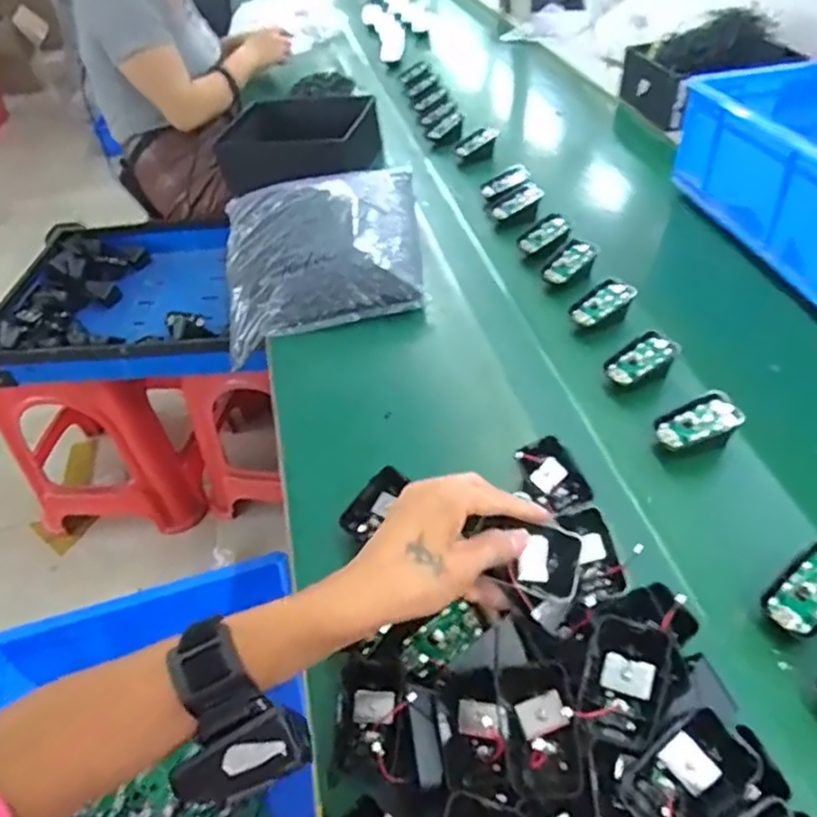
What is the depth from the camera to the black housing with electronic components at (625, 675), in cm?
38.5
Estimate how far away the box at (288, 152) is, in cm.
114.6
